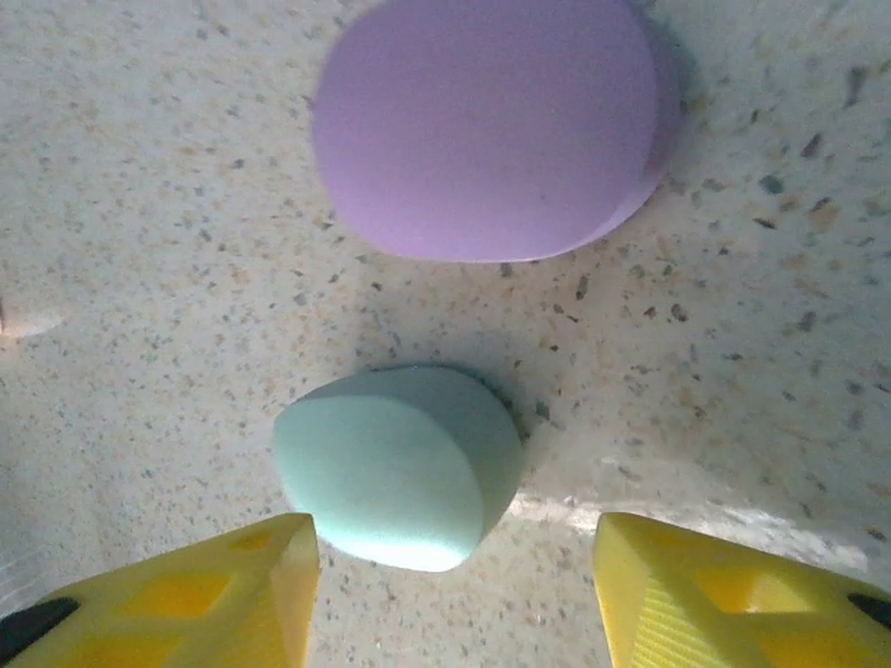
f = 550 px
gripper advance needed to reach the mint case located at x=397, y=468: 0.7 inches
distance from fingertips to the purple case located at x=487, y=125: 2.6 inches
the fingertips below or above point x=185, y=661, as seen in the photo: Above
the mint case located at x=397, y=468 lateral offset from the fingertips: Left: 0.4 inches
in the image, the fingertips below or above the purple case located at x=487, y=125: Below
